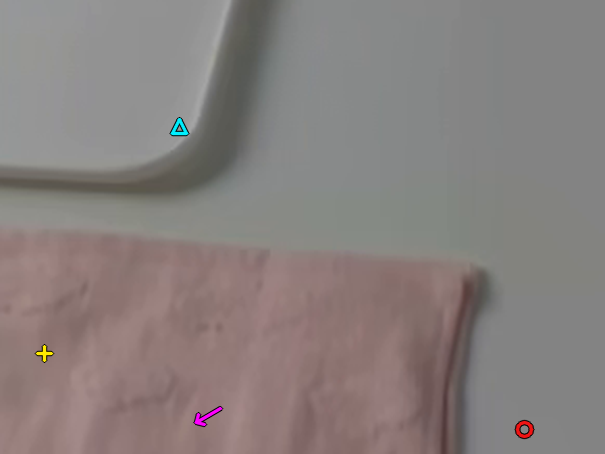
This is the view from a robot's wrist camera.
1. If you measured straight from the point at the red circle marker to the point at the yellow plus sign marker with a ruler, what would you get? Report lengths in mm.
about 172 millimeters
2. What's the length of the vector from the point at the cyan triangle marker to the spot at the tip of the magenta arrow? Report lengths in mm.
about 155 millimeters
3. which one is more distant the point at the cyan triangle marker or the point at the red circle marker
the point at the cyan triangle marker
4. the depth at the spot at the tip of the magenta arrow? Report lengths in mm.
about 435 millimeters
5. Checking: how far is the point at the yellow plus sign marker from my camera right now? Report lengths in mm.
about 459 millimeters
